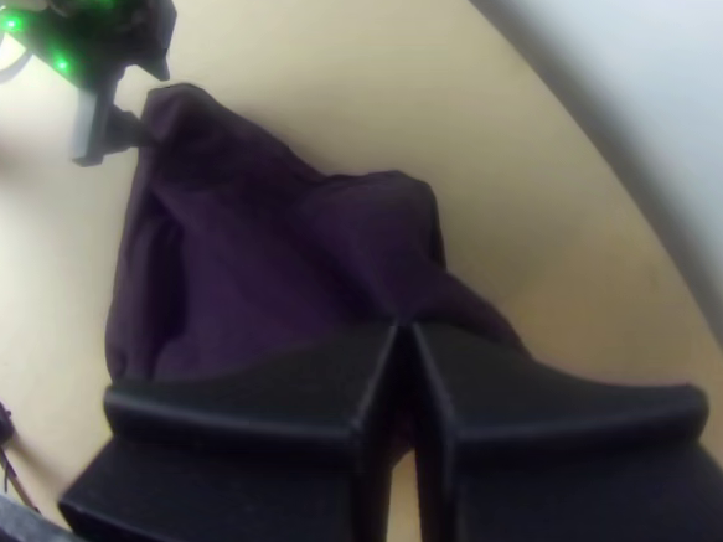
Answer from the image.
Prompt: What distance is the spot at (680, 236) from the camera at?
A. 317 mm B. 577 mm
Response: B

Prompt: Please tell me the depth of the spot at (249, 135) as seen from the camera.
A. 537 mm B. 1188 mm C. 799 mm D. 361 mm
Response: D

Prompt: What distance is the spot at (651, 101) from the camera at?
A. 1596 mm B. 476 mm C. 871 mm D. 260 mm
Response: B

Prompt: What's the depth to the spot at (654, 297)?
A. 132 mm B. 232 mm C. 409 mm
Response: C

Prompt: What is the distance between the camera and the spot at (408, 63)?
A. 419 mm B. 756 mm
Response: A

